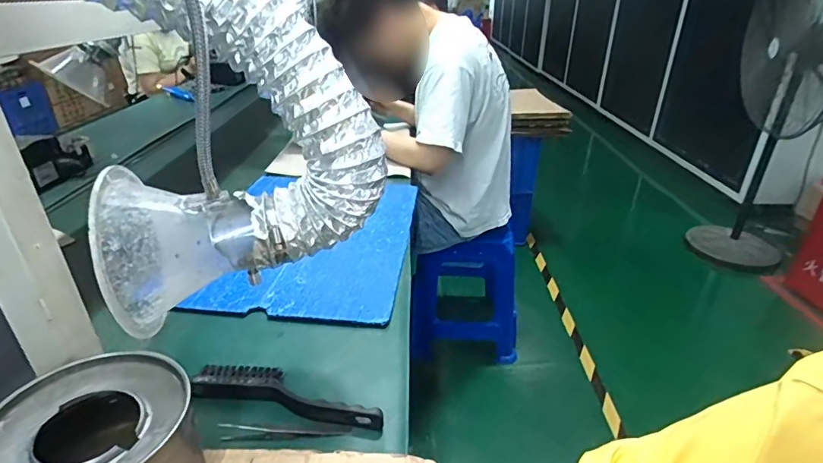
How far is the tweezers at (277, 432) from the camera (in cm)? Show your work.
Opposite edges: (226, 428), (351, 428)
Real size parallel to the image plane ≈ 12.7 cm
Size in pixels = 351 - 226 = 125 px
Focal length ≈ 460 px
Depth = focal length · real size / size in pixels = 460 · 12.7 / 125 = 46.7 cm
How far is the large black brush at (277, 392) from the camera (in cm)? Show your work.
Opposite edges: (194, 376), (382, 413)
Real size parallel to the image plane ≈ 21.2 cm
Size in pixels = √((382 - 194)² + (413 - 376)²) = 192 px
Depth = focal length · real size / size in pixels = 460 · 21.2 / 192 = 50.8 cm
